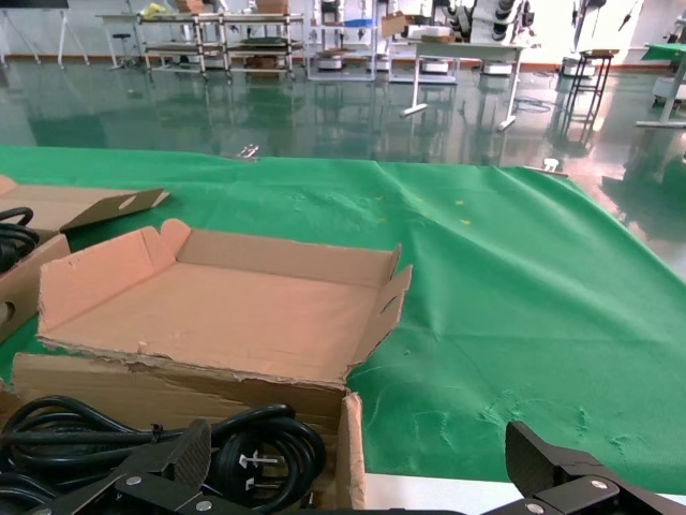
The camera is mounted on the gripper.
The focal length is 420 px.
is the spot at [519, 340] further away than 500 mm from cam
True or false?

False.

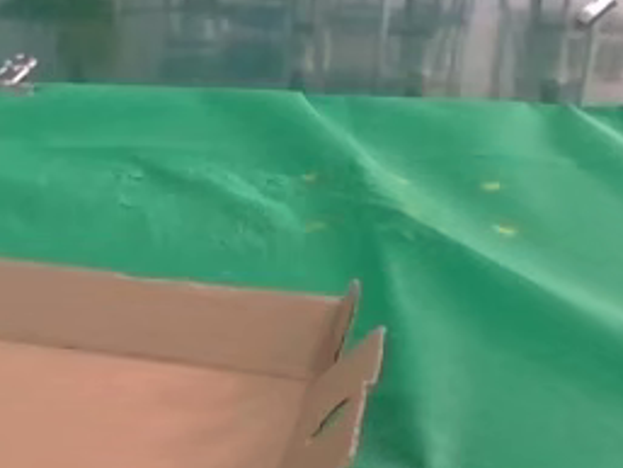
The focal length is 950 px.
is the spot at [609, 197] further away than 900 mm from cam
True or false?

False.

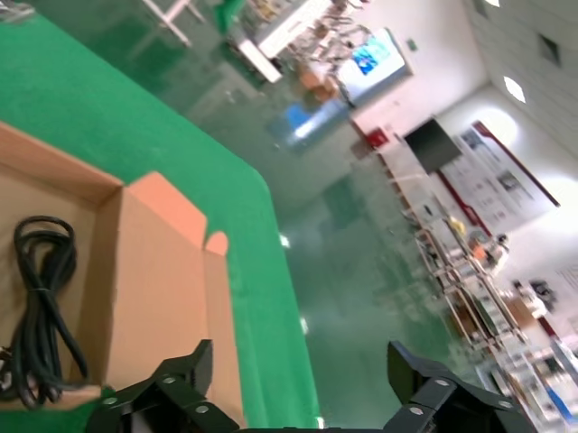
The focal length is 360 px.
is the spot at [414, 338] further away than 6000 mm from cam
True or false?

False.

